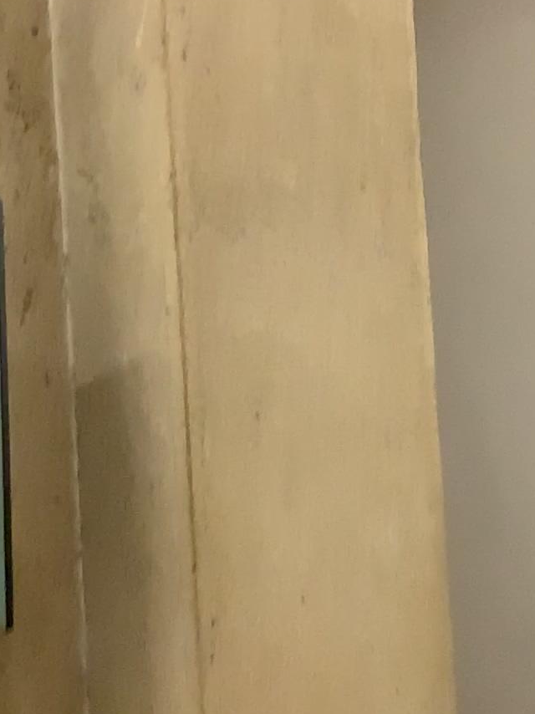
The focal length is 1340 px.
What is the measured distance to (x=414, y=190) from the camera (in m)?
1.90

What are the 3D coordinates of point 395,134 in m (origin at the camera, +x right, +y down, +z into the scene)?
(0.18, -0.32, 1.92)

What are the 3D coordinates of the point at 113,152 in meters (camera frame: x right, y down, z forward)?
(-0.17, -0.23, 1.56)

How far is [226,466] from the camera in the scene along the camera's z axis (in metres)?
1.55

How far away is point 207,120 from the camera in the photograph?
1.60 m

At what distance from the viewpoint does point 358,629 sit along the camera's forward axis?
1722 mm

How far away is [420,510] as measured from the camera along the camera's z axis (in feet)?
6.12

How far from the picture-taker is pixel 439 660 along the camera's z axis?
185 centimetres

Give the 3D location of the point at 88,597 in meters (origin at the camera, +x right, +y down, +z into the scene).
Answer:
(-0.21, 0.28, 1.57)

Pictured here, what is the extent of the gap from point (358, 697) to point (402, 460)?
0.33 meters

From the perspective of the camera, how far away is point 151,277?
153 cm

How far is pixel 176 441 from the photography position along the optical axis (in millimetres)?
1516

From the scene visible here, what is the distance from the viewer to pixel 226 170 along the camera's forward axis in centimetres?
162
